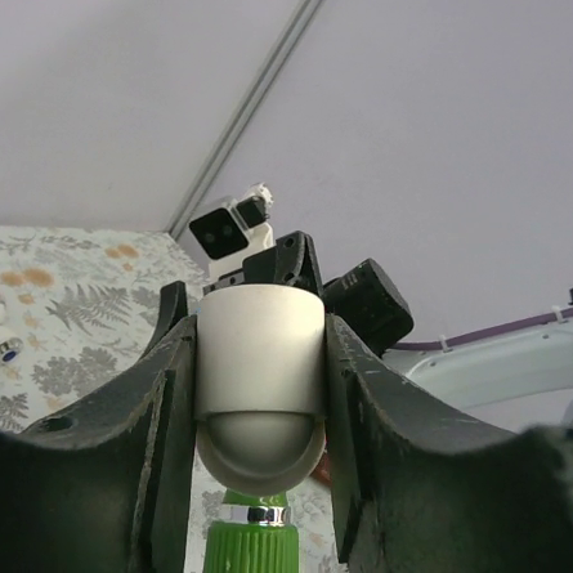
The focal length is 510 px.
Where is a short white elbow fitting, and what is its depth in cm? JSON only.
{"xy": [260, 334], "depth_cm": 12.5}
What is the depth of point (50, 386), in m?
0.564
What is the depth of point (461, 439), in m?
0.065
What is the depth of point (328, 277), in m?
0.932
